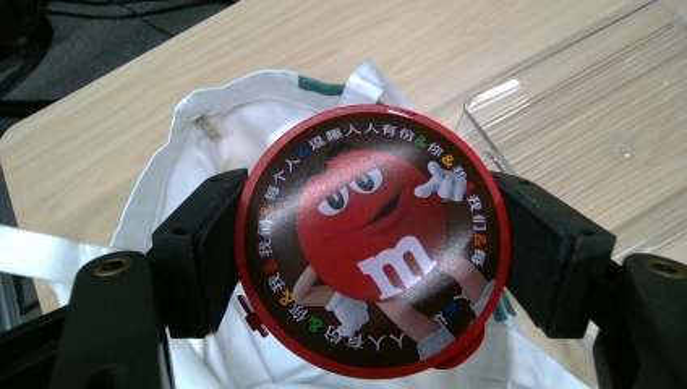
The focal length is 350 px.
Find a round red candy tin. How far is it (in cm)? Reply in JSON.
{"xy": [373, 239], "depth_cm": 7.1}
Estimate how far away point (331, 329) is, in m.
0.068
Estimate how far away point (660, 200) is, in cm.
27.8
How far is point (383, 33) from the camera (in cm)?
34.6
